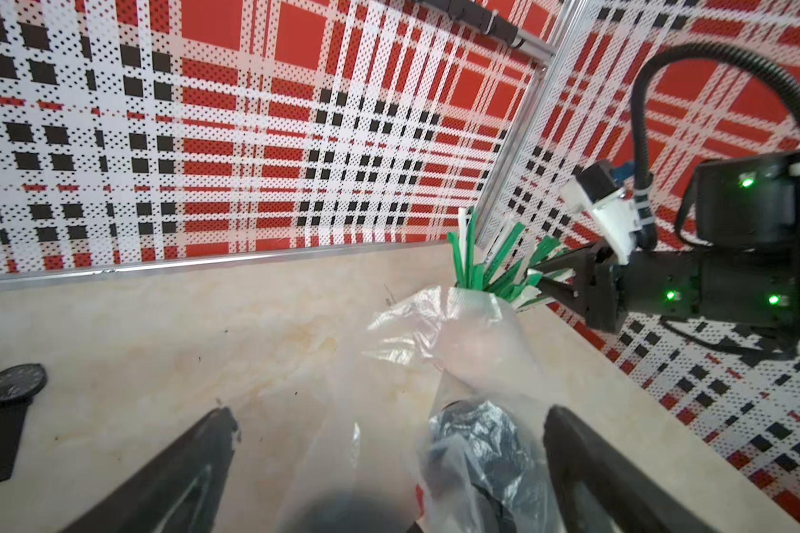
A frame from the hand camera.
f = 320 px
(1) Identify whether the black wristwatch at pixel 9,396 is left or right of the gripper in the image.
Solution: Left
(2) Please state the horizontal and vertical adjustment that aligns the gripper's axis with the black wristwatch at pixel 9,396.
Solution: Left 355 mm, down 168 mm
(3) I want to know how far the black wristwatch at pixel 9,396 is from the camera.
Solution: 302 mm
